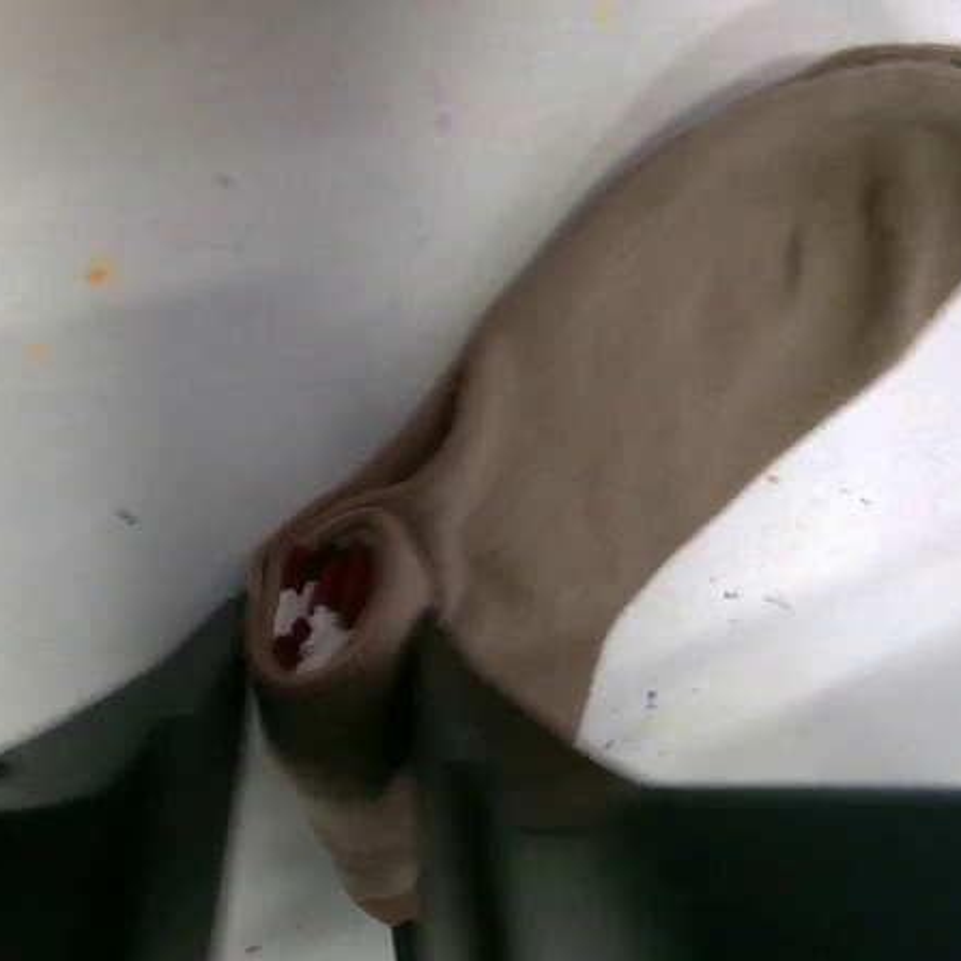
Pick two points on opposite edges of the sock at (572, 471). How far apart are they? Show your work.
Real size ≈ 18.3 cm
Endpoints: (293, 782), (955, 47)
Size in pixels = √((955 - 293)² + (782 - 47)²) = 989 px
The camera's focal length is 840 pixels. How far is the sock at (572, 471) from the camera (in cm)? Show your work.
Distance = focal length · real size / size in pixels = 840 · 18.3 / 989 = 15.5 cm
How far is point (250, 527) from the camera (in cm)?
14.7
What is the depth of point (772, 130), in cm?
14.8
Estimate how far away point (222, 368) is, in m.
0.133
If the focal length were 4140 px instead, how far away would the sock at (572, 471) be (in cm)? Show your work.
Distance = focal length · real size / size in pixels = 4140 · 18.3 / 989 = 76.6 cm
